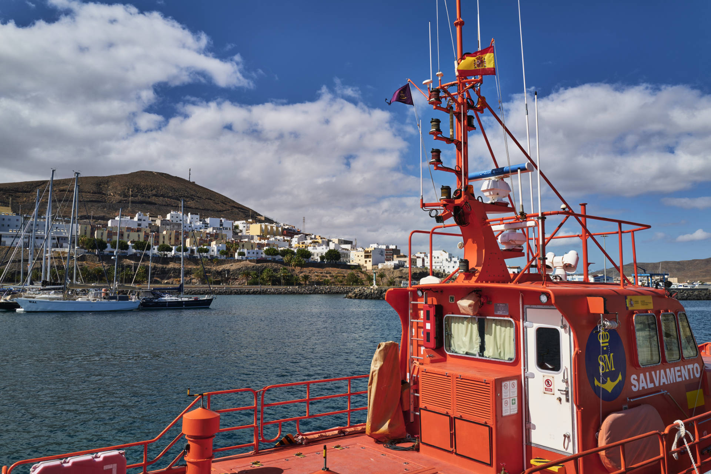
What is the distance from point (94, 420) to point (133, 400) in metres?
3.06

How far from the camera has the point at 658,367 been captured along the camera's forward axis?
7.65 meters

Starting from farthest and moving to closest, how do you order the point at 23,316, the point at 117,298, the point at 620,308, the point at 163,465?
the point at 117,298 → the point at 23,316 → the point at 163,465 → the point at 620,308

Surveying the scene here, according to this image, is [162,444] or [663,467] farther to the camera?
[162,444]

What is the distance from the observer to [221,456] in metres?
15.7

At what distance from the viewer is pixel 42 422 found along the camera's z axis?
1814cm

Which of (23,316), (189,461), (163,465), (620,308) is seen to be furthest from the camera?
(23,316)

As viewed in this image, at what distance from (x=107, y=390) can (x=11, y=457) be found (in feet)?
28.1

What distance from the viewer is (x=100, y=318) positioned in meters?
61.4

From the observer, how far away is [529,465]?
6594 millimetres

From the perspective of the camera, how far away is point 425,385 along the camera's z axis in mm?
7289

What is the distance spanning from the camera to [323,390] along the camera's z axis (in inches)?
899

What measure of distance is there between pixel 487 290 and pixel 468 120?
3.15 m

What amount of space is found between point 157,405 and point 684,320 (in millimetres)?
20424

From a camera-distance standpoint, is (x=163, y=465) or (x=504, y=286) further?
(x=163, y=465)

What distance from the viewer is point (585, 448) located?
20.3 ft

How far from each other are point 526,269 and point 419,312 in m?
2.15

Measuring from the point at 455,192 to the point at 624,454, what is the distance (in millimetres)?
4549

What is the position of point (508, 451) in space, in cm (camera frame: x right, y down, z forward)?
(220, 309, 647)

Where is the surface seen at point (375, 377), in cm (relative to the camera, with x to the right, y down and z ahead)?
(37, 256, 821)

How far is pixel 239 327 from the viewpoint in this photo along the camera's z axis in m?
54.7

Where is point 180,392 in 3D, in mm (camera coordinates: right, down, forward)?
(-8954, 7959, 23078)

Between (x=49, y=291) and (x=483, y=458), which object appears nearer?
(x=483, y=458)
